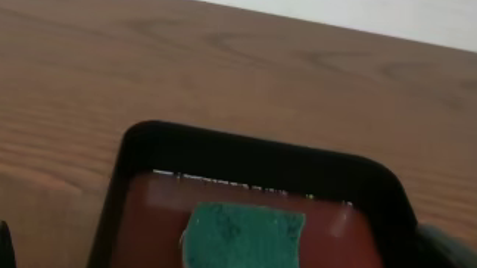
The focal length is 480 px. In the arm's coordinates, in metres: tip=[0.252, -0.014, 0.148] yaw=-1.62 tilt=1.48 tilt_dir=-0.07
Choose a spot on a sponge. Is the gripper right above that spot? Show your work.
Sponge: pixel (242, 254)
Spot straight below the gripper: below the image
Offset right in the image ~ 0.046 m
Offset up in the image ~ 0.106 m
Image right, in the arm's axes = (cos(yaw), sin(yaw)) = (cos(-1.62), sin(-1.62)) = (-0.049, -0.999)
Image up, in the arm's axes = (-sin(yaw), cos(yaw)) = (0.999, -0.049)
Move = offset right * image right + offset up * image up = 0.046 * (-0.049, -0.999) + 0.106 * (0.999, -0.049) = (0.104, -0.051) m
Target = tip + move = (0.252, -0.014) + (0.104, -0.051) = (0.356, -0.065) m
Distance to move = sqrt(0.104**2 + (-0.051)**2) = 0.116 m
Lined up (within 0.02 m)? 0.116 >= 0.02, so no
